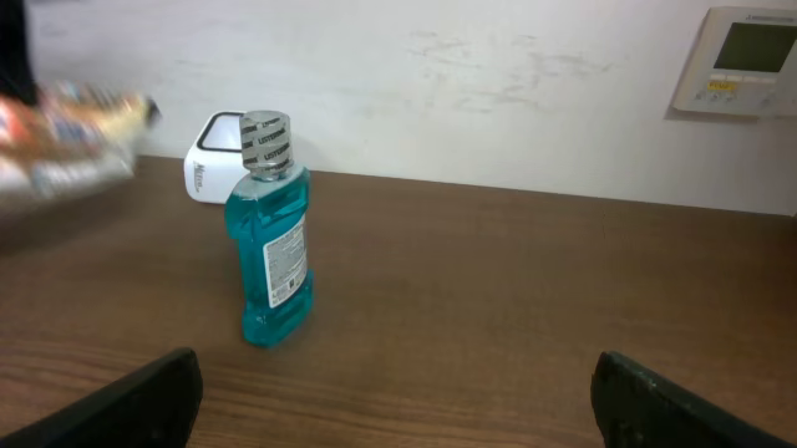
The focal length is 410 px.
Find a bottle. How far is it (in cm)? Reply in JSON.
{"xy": [269, 198], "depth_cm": 26.3}
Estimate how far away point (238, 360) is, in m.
0.306
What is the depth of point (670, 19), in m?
0.496
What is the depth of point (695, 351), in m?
0.345
